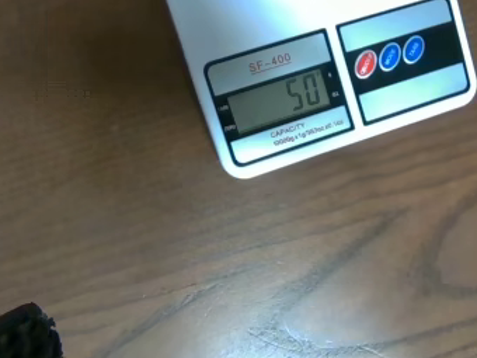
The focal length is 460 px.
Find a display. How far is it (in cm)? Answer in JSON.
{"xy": [292, 97], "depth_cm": 23.9}
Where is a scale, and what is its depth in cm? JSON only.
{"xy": [314, 7], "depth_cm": 23.7}
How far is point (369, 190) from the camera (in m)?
0.26
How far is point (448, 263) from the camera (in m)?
0.27
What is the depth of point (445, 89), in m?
0.25
